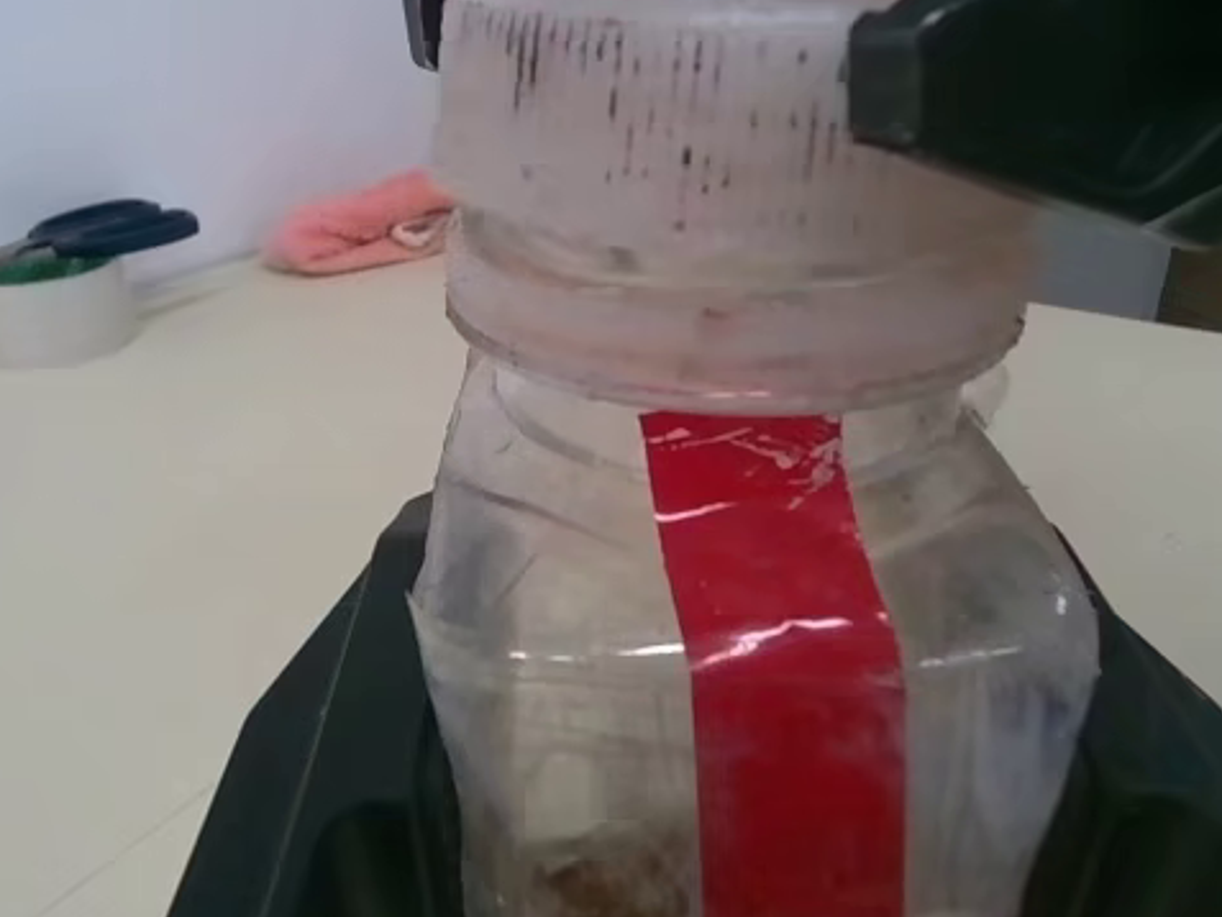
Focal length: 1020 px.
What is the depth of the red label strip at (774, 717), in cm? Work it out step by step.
True size ≈ 1.1 cm
Endpoints: (699, 726), (902, 704)
Apparent size = sqrt((902 - 699)^2 + (726 - 704)^2) = 204 px
Distance = focal length * true size / apparent size = 1020 * 1.1 / 204 = 5.5 cm
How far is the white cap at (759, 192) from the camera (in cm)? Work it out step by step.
True size ≈ 3.5 cm
Endpoints: (443, 182), (1019, 202)
Apparent size = sqrt((1019 - 443)^2 + (202 - 182)^2) = 576 px
Distance = focal length * true size / apparent size = 1020 * 3.5 / 576 = 6.2 cm
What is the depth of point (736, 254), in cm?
5.7
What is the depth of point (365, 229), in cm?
69.6
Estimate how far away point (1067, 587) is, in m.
0.063
